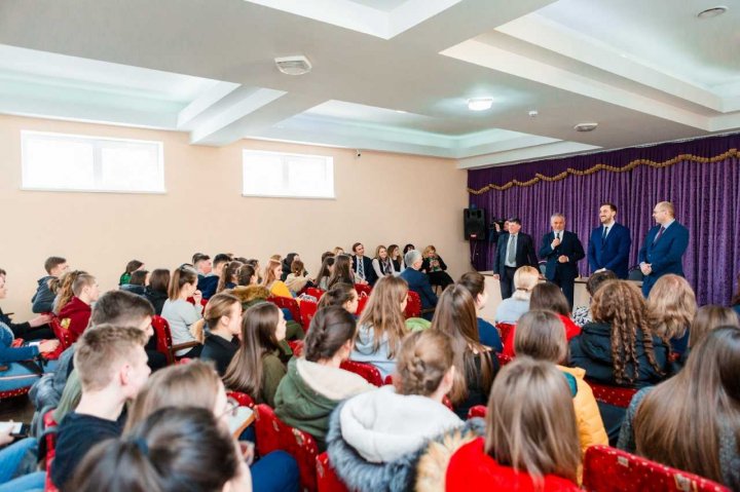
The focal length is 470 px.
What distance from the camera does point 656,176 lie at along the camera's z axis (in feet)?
24.1

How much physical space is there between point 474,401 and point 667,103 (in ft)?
16.2

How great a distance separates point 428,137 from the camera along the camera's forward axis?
8.98 metres

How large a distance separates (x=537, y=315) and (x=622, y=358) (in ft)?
1.80

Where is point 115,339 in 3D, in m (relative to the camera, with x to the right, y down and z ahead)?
(-0.85, 0.31, 1.58)

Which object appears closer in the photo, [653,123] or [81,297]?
[81,297]

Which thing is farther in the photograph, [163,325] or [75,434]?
[163,325]

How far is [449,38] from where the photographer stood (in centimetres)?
313

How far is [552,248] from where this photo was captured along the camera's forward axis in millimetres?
5992

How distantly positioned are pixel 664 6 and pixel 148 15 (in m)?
3.65

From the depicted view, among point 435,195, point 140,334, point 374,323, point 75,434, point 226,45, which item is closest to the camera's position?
point 75,434

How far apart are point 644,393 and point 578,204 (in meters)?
7.40

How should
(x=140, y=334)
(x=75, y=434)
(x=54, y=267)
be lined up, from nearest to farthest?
1. (x=75, y=434)
2. (x=140, y=334)
3. (x=54, y=267)

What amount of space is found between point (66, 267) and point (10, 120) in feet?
6.40

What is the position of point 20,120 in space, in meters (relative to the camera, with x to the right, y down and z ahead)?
(-4.20, -1.50, 5.67)

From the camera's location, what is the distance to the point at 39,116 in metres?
5.63

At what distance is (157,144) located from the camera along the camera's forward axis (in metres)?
6.61

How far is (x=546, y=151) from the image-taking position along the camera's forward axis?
26.9ft

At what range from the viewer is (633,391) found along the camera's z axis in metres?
2.12

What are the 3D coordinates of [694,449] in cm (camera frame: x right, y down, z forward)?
(94, 59, 137)

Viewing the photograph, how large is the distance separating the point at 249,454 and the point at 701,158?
7.65 metres

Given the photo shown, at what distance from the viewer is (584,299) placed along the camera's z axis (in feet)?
19.6

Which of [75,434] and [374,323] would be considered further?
[374,323]
